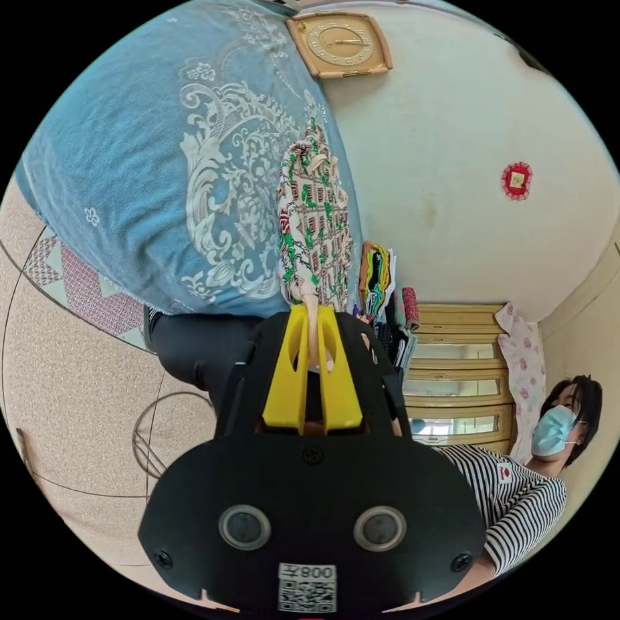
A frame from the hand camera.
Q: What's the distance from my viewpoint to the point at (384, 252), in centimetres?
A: Approximately 139.1 centimetres.
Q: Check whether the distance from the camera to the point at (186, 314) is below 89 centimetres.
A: Yes
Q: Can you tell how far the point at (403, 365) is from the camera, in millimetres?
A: Somewhere near 1415 millimetres.
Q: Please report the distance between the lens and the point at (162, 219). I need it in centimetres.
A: Looks like 15.6 centimetres.
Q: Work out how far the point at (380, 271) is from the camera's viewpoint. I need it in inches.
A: Maybe 52.6 inches.
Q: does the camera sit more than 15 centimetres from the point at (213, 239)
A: Yes
